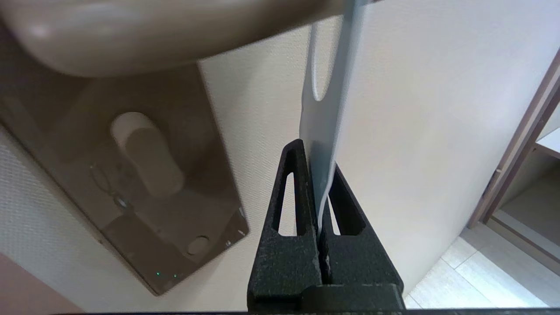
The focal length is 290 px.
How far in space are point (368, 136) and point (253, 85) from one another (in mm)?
174

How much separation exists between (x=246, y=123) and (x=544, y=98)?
0.861 meters

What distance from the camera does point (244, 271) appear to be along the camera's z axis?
28.0 cm

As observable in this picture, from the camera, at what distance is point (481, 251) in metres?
1.043

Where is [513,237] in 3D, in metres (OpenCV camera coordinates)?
(0.844, 0.270, 1.019)

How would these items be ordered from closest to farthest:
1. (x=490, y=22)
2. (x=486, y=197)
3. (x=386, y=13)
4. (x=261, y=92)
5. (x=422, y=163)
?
(x=261, y=92), (x=386, y=13), (x=490, y=22), (x=422, y=163), (x=486, y=197)

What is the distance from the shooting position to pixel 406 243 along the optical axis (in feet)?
2.107

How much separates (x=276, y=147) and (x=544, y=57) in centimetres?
70.8

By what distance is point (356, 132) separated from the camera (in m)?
0.298

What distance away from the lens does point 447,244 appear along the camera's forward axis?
1.023 m

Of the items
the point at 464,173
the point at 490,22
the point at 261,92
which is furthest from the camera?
the point at 464,173

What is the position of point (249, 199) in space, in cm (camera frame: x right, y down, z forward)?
(-2.5, 3.2, 24.3)

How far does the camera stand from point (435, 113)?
401 millimetres

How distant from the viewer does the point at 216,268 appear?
0.253 m

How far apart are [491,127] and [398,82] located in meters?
0.452

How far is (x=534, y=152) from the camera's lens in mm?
846

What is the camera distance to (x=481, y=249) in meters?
1.047

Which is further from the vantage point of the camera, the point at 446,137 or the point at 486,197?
the point at 486,197

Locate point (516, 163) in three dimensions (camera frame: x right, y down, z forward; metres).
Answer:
(0.726, 0.004, 0.866)

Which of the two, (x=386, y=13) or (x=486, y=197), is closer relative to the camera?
(x=386, y=13)

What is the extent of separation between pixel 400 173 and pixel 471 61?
7.17 inches

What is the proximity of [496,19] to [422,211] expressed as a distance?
361 millimetres

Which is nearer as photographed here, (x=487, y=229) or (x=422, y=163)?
(x=422, y=163)
